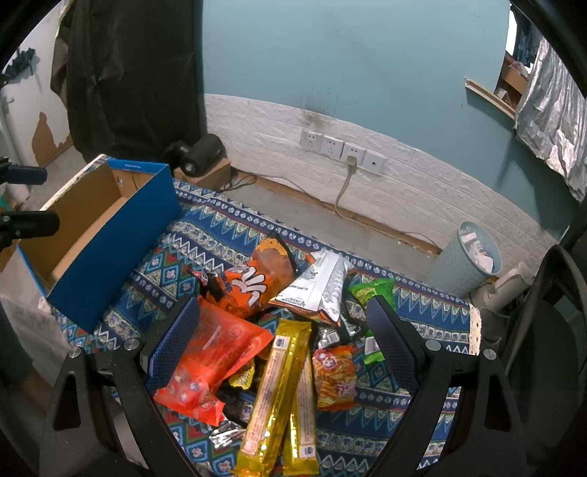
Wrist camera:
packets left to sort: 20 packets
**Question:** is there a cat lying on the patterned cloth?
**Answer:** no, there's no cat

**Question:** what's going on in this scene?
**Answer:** a bunch of colourful snack packets are piled on a patterned blue cloth, with an open box off to the left. behind them are a wall with power outlets and a small bin, and dark gripper parts show at the edges of the view.

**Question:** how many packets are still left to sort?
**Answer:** 20 packets

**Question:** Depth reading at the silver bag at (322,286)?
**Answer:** approximately 25.5 centimeters

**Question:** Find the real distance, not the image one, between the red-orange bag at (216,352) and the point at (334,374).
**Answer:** approximately 14.0 centimeters

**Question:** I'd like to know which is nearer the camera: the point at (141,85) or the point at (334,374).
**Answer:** the point at (334,374)

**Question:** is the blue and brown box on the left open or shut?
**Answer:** it's open

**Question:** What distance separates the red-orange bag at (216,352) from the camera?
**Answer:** approximately 21.9 centimeters

